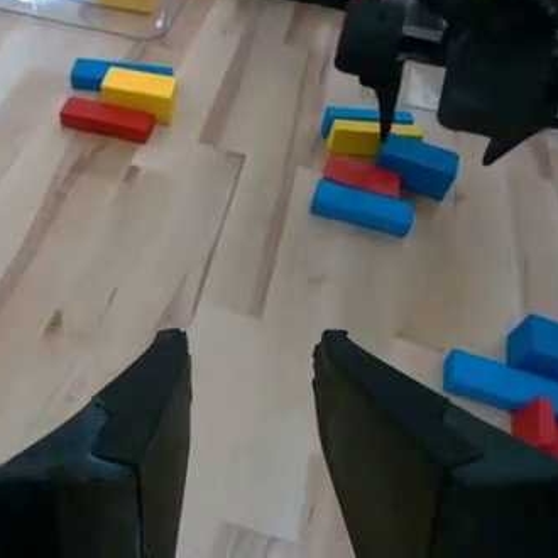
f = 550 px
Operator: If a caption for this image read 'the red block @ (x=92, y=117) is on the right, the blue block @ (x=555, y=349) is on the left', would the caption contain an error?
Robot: yes
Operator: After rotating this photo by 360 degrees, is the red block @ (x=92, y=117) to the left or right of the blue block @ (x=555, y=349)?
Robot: left
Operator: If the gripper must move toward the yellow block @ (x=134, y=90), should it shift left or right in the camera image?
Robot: left
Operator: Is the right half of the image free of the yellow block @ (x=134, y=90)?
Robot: yes
